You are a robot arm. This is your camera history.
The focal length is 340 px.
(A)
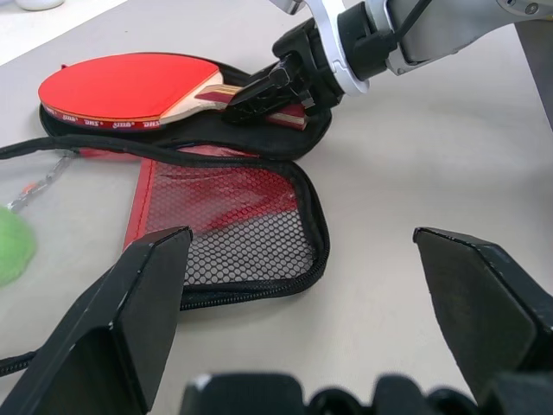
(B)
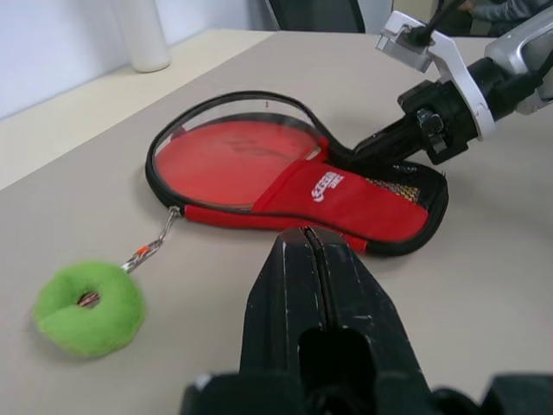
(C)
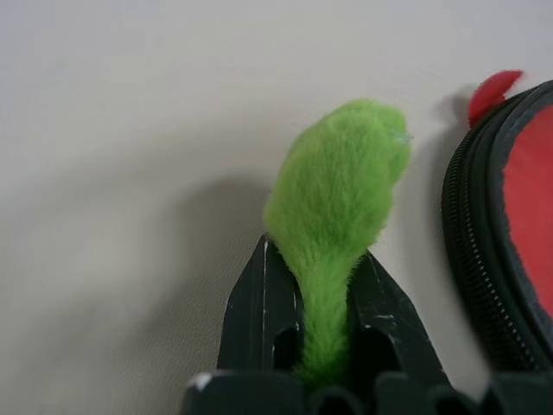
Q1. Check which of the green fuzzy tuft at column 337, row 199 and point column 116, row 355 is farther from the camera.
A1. point column 116, row 355

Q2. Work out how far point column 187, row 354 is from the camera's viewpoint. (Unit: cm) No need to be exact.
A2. around 9 centimeters

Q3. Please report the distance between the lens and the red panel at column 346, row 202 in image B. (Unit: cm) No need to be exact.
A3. around 26 centimeters

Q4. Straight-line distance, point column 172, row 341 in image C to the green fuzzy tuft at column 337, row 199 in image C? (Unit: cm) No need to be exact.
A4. around 6 centimeters

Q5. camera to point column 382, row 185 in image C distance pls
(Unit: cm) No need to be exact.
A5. around 7 centimeters

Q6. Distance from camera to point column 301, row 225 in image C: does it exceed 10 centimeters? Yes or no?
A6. no

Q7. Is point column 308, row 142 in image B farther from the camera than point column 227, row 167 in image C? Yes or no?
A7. yes

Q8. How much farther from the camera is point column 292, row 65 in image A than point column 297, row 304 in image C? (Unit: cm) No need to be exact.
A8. 17 centimeters

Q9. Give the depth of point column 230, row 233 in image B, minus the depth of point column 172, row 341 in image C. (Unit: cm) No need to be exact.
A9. 17 centimeters

